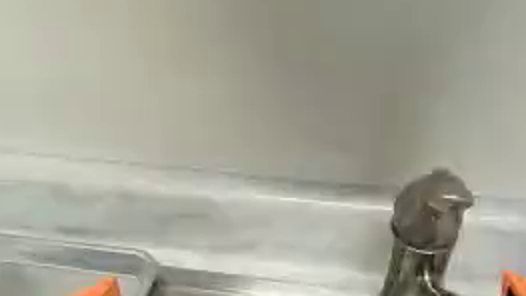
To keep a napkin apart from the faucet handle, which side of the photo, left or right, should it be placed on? left
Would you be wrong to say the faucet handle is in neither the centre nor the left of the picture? no
